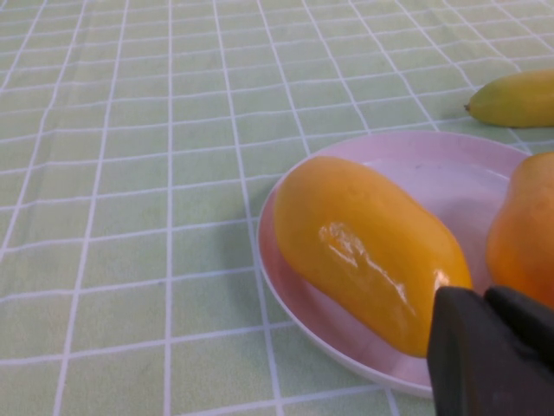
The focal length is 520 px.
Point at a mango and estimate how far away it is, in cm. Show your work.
Pixel: (357, 237)
Endpoints: (331, 297), (409, 195)
Size in pixels = √((409 − 331)² + (297 − 195)²) = 128 px
Real size ≈ 6.1 cm
Depth = focal length × real size ÷ size in pixels = 520 × 6.1 ÷ 128 = 24.8 cm
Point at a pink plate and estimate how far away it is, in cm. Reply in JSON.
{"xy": [456, 173], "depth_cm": 33.6}
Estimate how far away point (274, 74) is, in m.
0.453
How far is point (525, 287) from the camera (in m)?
0.221
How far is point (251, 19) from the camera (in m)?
0.541
